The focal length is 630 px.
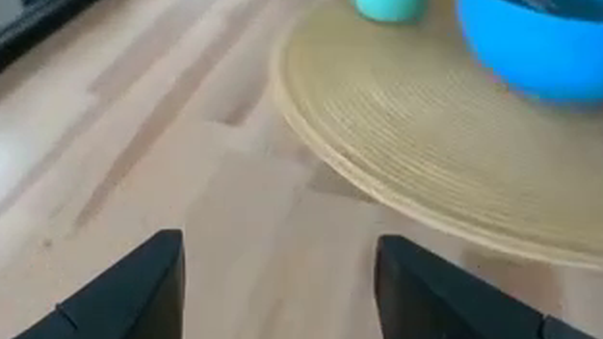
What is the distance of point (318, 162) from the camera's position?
1.221 feet

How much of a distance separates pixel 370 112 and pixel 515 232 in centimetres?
13.0

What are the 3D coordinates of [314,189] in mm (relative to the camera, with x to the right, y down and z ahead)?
(7, 11, 352)

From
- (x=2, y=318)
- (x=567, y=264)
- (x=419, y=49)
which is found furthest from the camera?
(x=419, y=49)

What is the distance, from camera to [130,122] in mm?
404

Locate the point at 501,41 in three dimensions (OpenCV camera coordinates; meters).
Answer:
(0.113, -0.073, 0.368)

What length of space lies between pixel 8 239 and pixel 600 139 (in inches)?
13.73

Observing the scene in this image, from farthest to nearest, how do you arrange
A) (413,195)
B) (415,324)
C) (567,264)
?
(413,195) > (567,264) > (415,324)

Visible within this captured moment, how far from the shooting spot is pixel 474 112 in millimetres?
424

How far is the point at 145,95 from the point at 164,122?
0.040 metres

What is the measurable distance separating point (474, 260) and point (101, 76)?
0.974 ft

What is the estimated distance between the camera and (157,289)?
0.079 m

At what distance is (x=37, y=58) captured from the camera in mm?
477

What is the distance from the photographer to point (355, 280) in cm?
30.0

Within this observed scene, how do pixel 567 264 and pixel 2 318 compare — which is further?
pixel 567 264

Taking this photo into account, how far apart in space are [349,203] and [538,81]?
131 mm

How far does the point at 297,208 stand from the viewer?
13.39 inches

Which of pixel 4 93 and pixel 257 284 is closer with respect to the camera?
pixel 257 284

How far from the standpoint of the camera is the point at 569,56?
0.348m

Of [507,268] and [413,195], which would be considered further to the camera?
[413,195]

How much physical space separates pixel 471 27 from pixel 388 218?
13.7 cm

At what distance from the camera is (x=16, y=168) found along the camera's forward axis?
36.1cm

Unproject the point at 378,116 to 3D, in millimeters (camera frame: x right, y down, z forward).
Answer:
(49, -35, 413)
